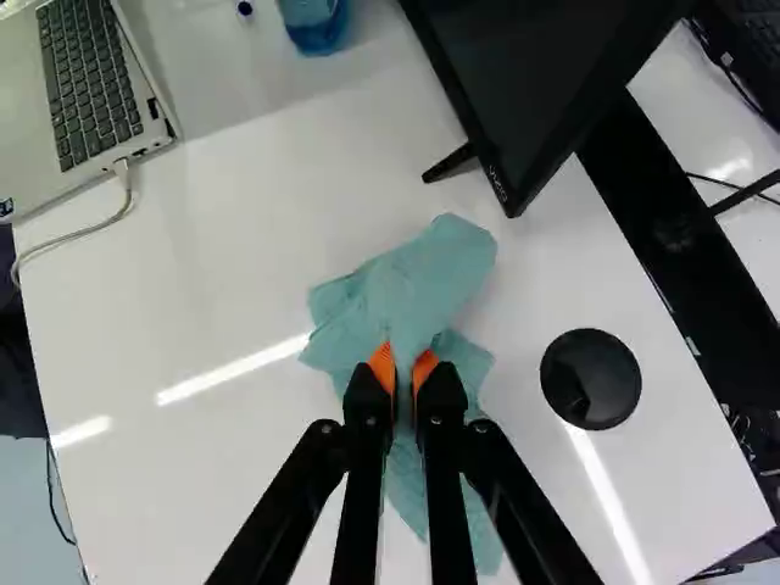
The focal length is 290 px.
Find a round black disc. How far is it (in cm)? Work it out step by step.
Position in the image: (591, 378)
Endpoints: (553, 341), (628, 416)
Span in the image = √((628 - 553)² + (416 - 341)²) = 106 px
Actual span ≈ 9.1 cm
Distance = focal length × actual span / span in the image = 290 × 9.1 / 106 = 24.9 cm
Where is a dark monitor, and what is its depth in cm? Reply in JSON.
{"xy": [547, 84], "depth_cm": 15.2}
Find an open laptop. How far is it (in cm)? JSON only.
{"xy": [92, 92], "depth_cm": 31.3}
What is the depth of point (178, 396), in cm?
27.0
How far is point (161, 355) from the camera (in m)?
0.276
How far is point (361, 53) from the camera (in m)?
0.327
